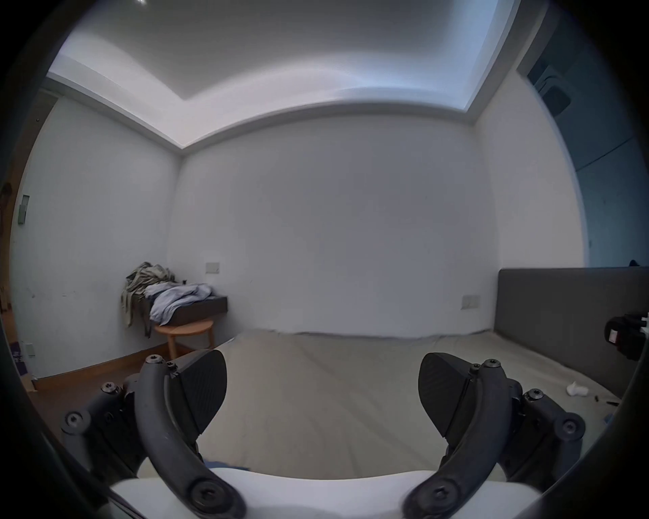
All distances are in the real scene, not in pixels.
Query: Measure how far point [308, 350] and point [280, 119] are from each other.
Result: Taking depth into account, point [308, 350] and point [280, 119] are 193.0 centimetres apart.
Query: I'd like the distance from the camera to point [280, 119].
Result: The camera is separated from point [280, 119] by 145.3 centimetres.
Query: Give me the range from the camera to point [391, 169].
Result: From the viewpoint of this photo, point [391, 169] is 133.0 centimetres away.
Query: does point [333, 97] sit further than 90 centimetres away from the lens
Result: yes
